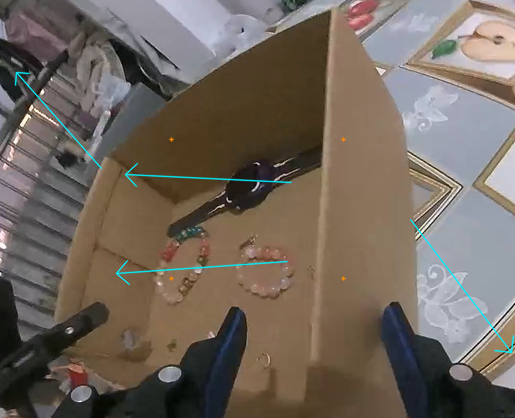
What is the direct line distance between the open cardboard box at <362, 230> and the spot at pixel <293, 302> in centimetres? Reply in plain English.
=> roughly 11.8 centimeters
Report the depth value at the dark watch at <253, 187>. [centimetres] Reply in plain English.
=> The dark watch at <253, 187> sits about 28.8 centimeters away.
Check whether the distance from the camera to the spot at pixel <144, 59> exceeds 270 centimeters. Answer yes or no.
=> no
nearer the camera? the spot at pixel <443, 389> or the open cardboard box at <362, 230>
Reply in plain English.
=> That would be the spot at pixel <443, 389>.
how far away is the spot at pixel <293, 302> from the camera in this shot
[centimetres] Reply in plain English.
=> The camera is 21.9 centimeters from the spot at pixel <293, 302>.
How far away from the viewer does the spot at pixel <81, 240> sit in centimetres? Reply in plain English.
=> Depth: 29.8 centimeters.
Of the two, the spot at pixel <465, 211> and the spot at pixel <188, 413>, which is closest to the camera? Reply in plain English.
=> I'd say the spot at pixel <188, 413>.
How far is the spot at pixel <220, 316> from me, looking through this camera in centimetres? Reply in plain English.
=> That's 26.0 centimeters.
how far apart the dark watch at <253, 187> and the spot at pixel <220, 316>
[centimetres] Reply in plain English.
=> Just about 11.8 centimeters.
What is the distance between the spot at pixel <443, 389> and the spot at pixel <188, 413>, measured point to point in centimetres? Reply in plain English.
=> About 6.5 centimeters apart.
